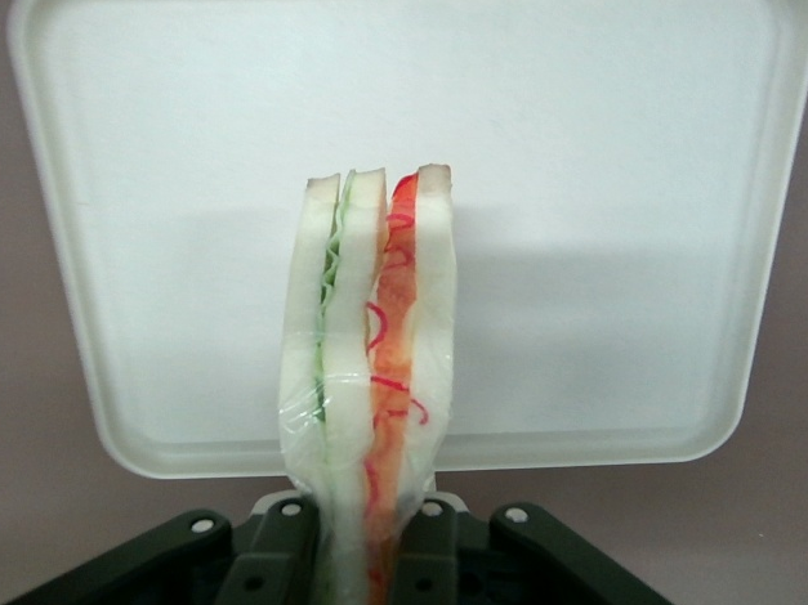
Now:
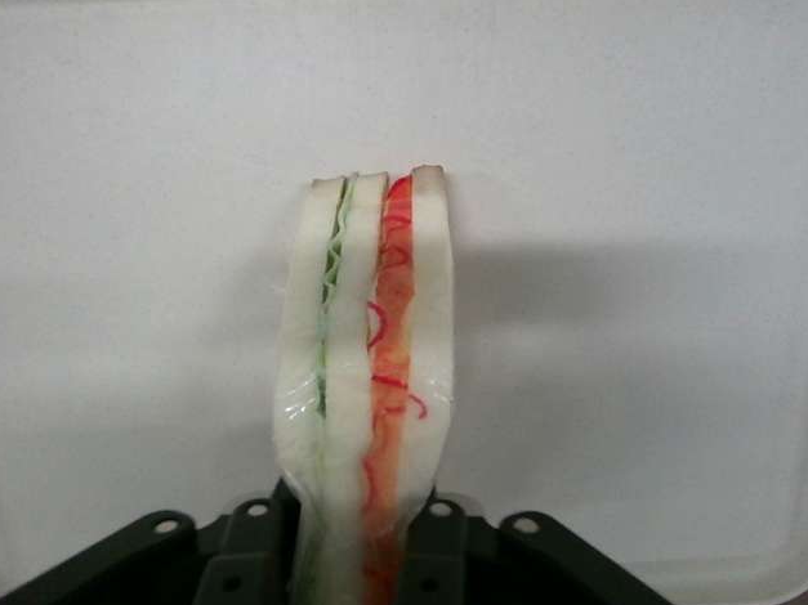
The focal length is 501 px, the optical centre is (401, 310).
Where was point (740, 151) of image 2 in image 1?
[680, 123]
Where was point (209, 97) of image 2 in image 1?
[309, 71]
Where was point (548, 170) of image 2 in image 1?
[544, 132]
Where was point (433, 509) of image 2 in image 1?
on the gripper
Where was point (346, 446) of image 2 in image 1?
moved
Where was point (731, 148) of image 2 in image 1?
[673, 121]
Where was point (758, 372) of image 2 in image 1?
[689, 286]
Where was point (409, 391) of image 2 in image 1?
moved
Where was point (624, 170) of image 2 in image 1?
[598, 134]
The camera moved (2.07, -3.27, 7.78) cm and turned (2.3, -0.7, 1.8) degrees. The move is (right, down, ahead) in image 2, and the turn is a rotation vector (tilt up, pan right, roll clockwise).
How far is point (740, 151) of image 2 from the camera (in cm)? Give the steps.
In image 1: (680, 123)
Lens distortion: small
With the camera's turn undone = (680, 123) rotated by (-2.3, 0.7, -1.8) degrees = (678, 136)
Shift in x = 678 - 740 = -62 px
Pixels from centre = 678 - 401 = 277 px
Depth = (focal length * move right - pixels from centre * move ahead) / shift = (501 * 2.07 - 277 * 7.78) / (-62) = (1037.07 - 2155.06) / (-62) = -1117.99 / (-62) = 18.0 cm
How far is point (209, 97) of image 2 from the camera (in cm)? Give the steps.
In image 1: (309, 71)
Lens distortion: small
With the camera's turn undone = (309, 71) rotated by (-2.3, 0.7, -1.8) degrees = (310, 99)
Shift in x = 310 - 209 = 101 px
Pixels from centre = 310 - 401 = -91 px
Depth = (focal length * move right - pixels from centre * move ahead) / shift = (501 * 2.07 - (-91) * 7.78) / 101 = (1037.07 - (-707.98)) / 101 = 1745.05 / 101 = 17.3 cm
